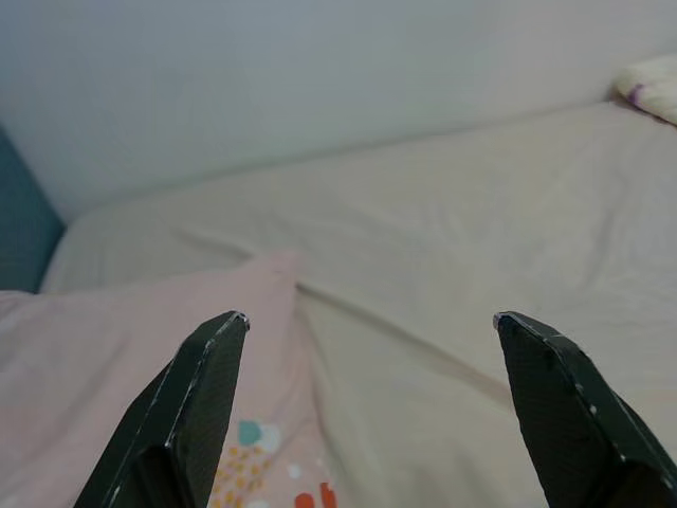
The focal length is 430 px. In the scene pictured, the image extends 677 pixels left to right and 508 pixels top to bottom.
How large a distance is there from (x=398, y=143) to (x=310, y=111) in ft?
0.68

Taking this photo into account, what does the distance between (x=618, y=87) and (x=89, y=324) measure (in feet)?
3.92

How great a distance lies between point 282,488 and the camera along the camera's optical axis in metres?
0.36

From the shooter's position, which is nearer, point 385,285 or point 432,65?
point 385,285

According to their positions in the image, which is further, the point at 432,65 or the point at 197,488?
the point at 432,65

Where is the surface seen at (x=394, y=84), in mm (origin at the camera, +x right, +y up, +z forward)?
(107, 348, 881)

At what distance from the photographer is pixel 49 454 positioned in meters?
0.34

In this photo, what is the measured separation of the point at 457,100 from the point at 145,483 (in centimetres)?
99.3

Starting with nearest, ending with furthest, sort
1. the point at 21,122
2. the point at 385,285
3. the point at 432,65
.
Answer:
1. the point at 385,285
2. the point at 21,122
3. the point at 432,65

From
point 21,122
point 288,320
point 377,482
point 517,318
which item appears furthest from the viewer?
point 21,122

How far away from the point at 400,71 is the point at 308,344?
0.59m

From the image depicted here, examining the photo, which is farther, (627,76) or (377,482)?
(627,76)

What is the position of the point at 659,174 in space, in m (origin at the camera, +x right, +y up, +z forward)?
(0.602, 0.153, 0.815)

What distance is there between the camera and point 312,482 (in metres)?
0.38

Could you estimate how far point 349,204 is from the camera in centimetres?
79.2

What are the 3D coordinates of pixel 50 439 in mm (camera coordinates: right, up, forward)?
(-234, -149, 348)

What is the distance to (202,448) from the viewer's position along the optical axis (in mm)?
80

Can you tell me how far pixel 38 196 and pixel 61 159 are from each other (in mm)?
80

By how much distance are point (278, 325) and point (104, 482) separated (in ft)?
1.52

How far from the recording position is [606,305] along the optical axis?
22.56 inches

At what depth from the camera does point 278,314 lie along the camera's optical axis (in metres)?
0.54

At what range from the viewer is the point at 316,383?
0.53 m

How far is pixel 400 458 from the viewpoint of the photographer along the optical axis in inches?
17.79
